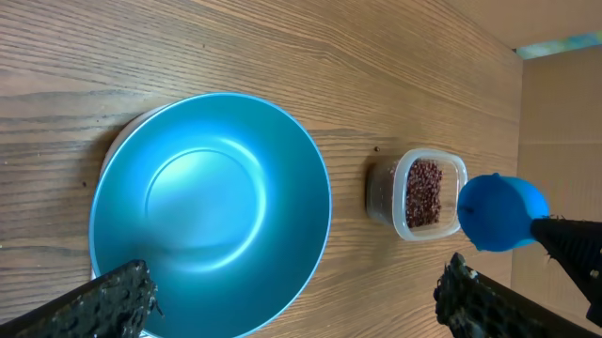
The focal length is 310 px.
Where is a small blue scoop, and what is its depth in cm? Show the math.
Position in the image: (502, 203)
Edges: (502, 176), (502, 251)
Size in pixels = 251 − 176 = 75 px
True size ≈ 7.9 cm
Distance from the camera = focal length × true size ÷ size in pixels = 310 × 7.9 ÷ 75 = 32.7 cm
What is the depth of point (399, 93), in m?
0.47
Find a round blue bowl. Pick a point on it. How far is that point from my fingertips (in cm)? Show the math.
Where the fingertips would meet: pixel (298, 277), depth ≈ 9.5 cm
Round blue bowl: pixel (212, 207), depth ≈ 26.3 cm
Forward = object depth − fingertip depth = 26.3 − 9.5 = 16.8 cm
Right of the fingertips ≈ -7.6 cm
Down from the fingertips ≈ -0.1 cm
Distance = √(forward² + right² + down²) = √(16.8² + (-7.6)² + (-0.1)²) = 18.4 cm
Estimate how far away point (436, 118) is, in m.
0.54
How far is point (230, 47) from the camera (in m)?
0.31
